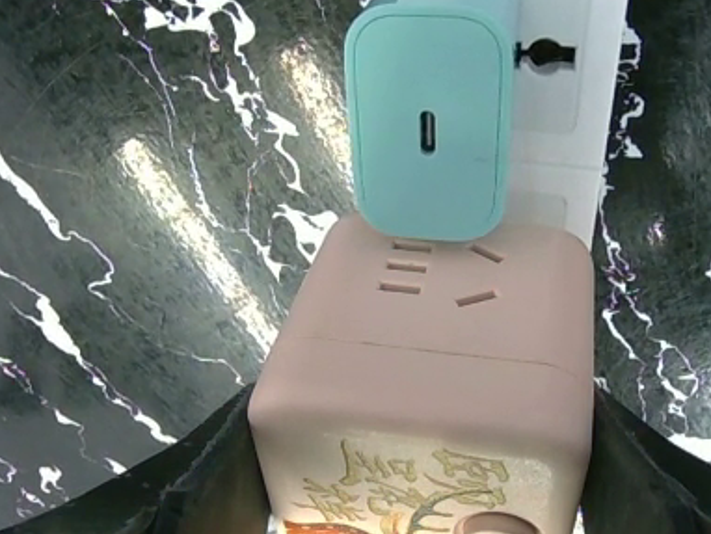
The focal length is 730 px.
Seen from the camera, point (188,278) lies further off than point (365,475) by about 13.9 centimetres.
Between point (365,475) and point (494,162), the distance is 5.7 centimetres.
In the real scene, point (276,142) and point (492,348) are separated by 11.9 centimetres, point to point.
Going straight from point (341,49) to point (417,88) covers 8.1 centimetres.
